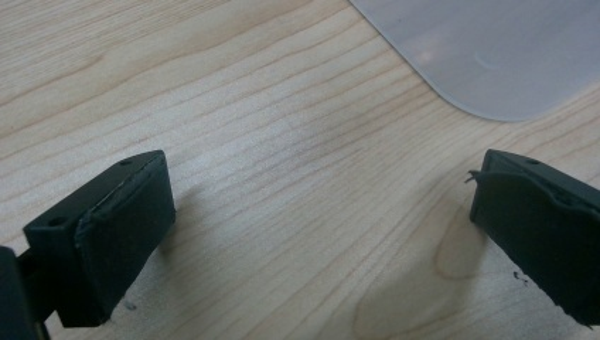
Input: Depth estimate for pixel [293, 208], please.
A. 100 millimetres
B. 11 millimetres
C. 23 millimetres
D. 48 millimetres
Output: A
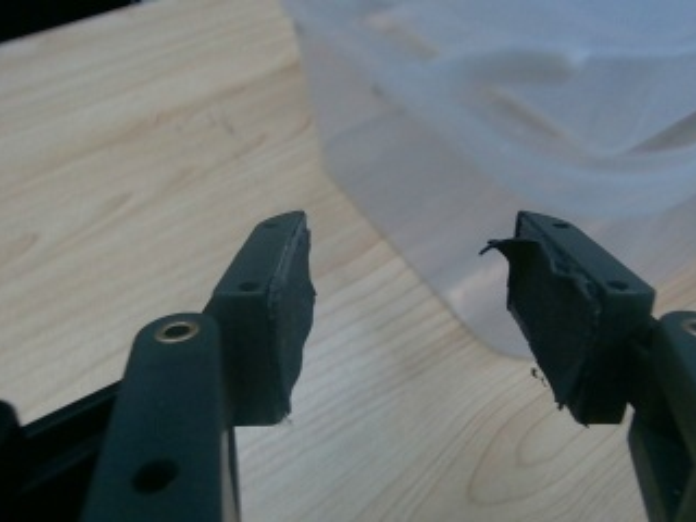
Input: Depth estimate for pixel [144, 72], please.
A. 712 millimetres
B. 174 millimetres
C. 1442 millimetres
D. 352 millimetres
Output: D
